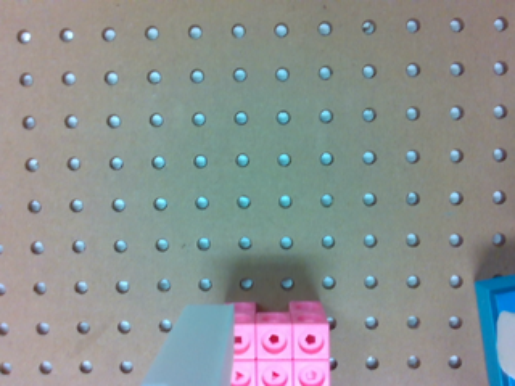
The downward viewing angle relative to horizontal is 85°.
